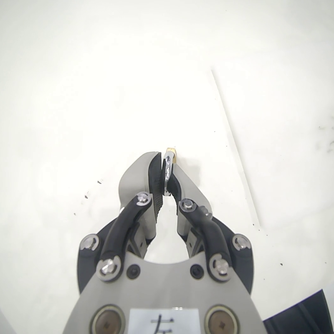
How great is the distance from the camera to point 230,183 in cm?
17.3

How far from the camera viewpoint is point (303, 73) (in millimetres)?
168

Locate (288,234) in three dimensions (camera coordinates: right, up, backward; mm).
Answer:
(149, -82, -175)

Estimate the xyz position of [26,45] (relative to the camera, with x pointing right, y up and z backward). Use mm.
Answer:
(-175, 152, -170)

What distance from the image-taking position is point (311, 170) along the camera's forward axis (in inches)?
6.74

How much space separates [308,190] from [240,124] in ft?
0.381

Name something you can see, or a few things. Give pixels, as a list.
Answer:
- lock (172,152)

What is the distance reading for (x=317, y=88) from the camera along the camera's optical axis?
16.8cm

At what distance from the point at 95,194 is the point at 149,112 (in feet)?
0.375

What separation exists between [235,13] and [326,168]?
218 millimetres

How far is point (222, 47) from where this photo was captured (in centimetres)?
16.9

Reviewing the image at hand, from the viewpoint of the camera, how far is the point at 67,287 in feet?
0.601

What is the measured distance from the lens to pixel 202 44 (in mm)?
169

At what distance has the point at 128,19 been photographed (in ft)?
0.554

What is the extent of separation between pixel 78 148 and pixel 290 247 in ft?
0.934
